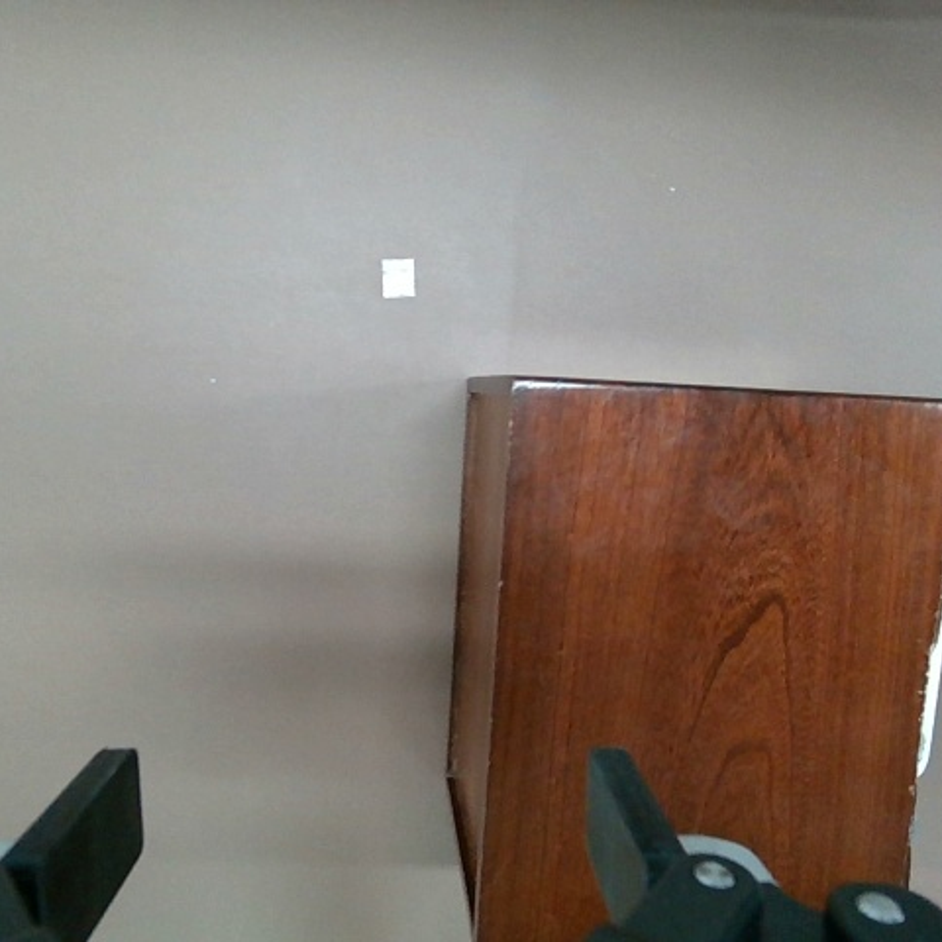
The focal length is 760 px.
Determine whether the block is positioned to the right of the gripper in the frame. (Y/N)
Y

